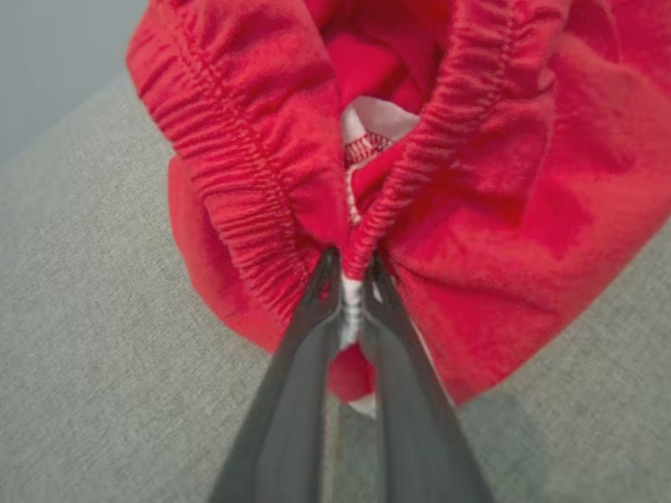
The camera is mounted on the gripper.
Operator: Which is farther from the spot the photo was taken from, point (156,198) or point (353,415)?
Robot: point (156,198)
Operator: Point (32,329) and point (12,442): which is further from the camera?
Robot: point (32,329)
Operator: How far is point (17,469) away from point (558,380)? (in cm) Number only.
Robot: 20.0
